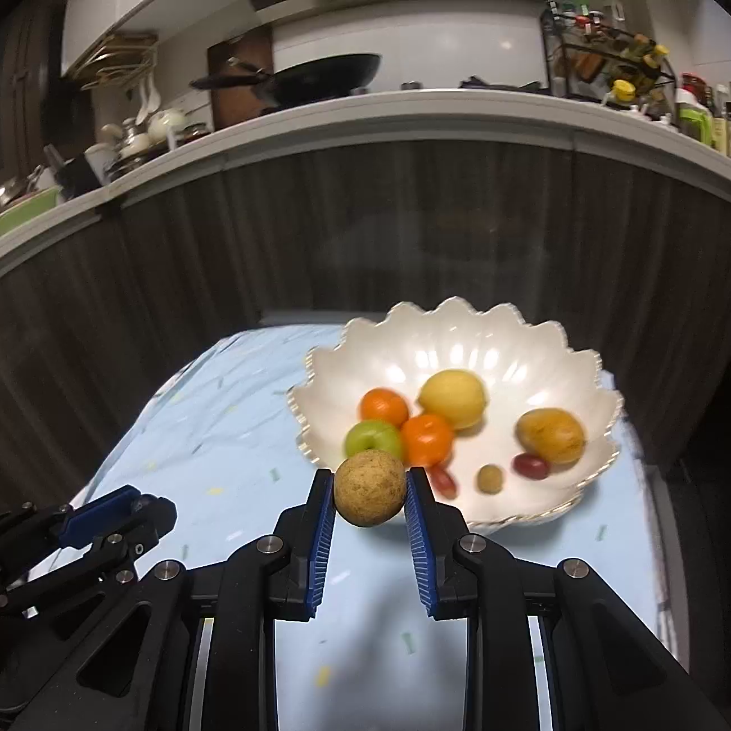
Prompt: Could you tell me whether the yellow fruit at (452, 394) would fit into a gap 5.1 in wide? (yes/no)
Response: Yes

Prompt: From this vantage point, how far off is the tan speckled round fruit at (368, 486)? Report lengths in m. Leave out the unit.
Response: 0.106

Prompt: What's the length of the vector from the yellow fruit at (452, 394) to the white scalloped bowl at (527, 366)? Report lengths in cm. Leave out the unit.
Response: 11.6

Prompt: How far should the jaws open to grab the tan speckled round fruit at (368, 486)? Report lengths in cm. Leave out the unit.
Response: 2.3

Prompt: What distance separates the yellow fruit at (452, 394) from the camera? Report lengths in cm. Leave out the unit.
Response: 28.8

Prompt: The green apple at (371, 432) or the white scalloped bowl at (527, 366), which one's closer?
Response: green apple

